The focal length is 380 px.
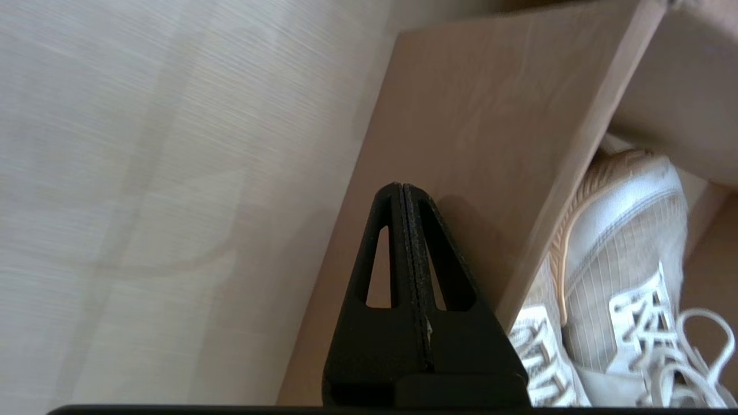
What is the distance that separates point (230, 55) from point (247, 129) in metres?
0.032

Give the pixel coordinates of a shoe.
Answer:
(622, 242)

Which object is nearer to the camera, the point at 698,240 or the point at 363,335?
the point at 363,335

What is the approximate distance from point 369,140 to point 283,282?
0.292 ft

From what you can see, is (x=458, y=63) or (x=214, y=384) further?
(x=214, y=384)

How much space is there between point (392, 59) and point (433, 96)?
5.3 centimetres

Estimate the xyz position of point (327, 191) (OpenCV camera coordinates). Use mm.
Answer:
(-22, -12, 199)

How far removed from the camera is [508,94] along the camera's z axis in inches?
4.37

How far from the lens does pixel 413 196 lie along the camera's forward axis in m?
0.114

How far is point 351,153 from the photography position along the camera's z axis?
0.198 m

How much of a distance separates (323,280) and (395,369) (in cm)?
13.7

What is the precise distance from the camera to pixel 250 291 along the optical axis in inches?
7.86

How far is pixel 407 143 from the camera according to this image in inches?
6.22

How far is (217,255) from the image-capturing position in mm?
187

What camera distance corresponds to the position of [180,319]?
189mm

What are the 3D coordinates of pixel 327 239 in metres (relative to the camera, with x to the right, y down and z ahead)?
(-0.023, 0.014, 0.207)

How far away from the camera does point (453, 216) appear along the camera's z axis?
123mm

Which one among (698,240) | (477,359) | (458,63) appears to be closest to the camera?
(477,359)
